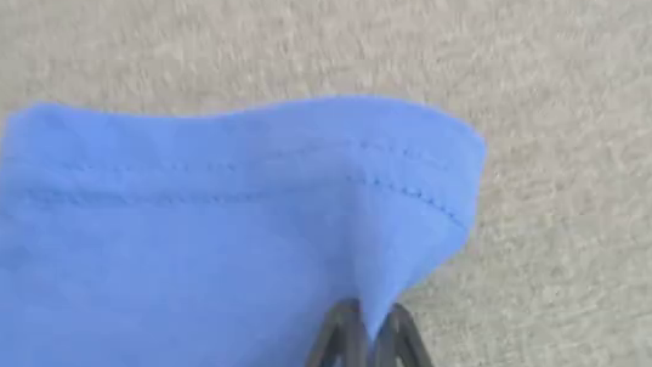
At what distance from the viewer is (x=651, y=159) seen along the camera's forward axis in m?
0.119

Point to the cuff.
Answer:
(245, 154)

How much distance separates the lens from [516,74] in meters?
0.127

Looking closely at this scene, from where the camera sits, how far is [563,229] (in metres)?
0.114

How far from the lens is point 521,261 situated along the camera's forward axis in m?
0.112

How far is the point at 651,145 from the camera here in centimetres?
12.0

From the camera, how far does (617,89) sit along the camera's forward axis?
4.93 inches

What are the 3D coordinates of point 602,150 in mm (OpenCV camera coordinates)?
(56, -7, 120)

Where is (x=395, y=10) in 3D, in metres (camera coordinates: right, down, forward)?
(0.015, -0.037, 0.134)

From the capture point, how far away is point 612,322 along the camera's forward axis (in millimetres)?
107

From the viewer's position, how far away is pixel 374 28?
13.2 centimetres
